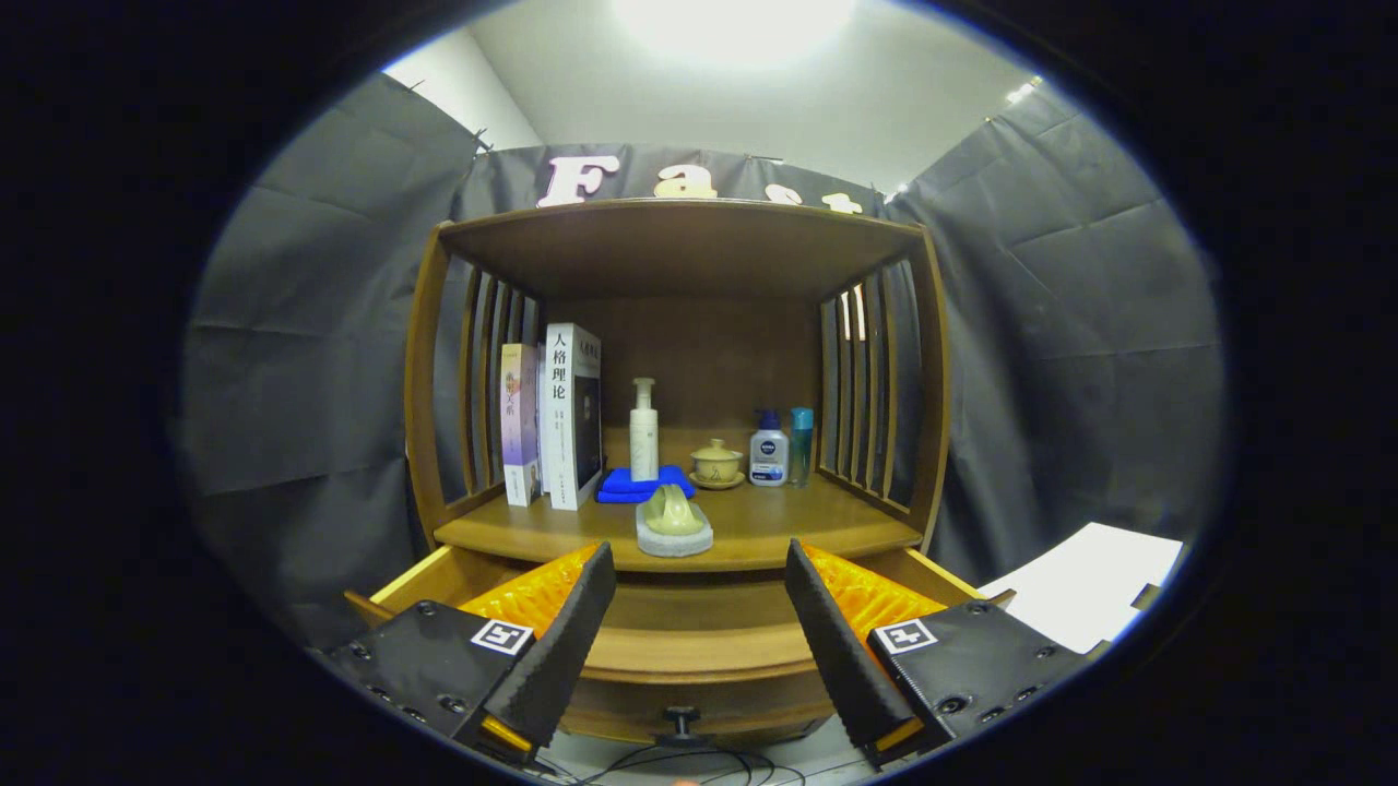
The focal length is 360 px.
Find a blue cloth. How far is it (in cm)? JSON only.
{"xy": [624, 489], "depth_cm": 47.0}
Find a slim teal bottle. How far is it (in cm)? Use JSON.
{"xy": [803, 418], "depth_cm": 53.9}
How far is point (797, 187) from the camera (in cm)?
112.9
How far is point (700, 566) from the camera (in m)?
0.298
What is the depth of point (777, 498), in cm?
49.3
